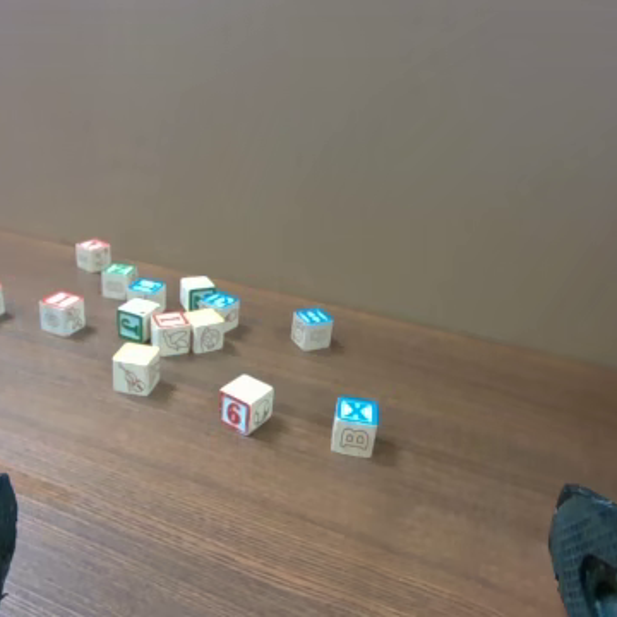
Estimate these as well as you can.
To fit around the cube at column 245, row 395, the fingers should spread 3.7cm.
